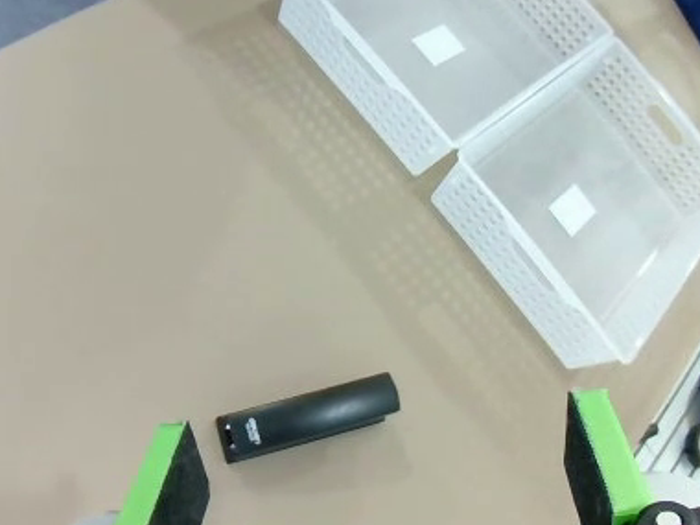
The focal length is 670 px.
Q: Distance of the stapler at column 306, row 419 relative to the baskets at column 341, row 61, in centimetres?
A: Just about 29.5 centimetres.
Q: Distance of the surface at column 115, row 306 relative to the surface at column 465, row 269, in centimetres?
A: Just about 28.3 centimetres.
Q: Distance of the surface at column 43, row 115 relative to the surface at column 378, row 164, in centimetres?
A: Just about 27.7 centimetres.
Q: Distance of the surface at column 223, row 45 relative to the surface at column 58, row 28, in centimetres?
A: Just about 14.4 centimetres.
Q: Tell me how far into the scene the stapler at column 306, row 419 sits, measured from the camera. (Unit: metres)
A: That's 0.419 metres.
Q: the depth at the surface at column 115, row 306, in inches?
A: It's roughly 17.4 inches from the lens.
